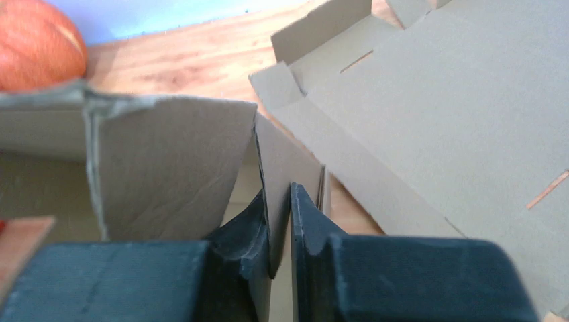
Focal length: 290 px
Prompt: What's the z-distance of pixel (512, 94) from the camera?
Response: 321 millimetres

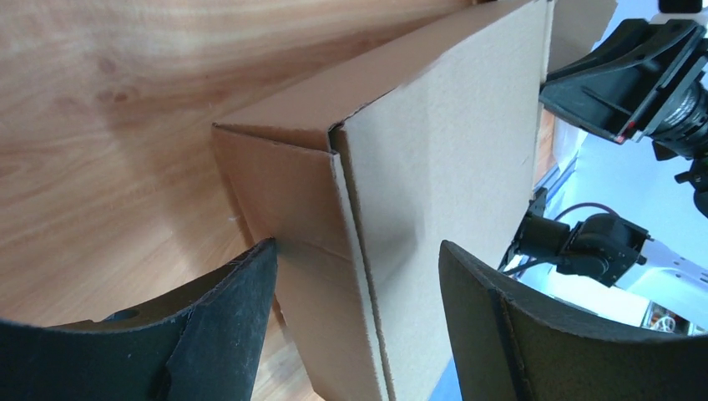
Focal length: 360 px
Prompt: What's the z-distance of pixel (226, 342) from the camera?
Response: 93 millimetres

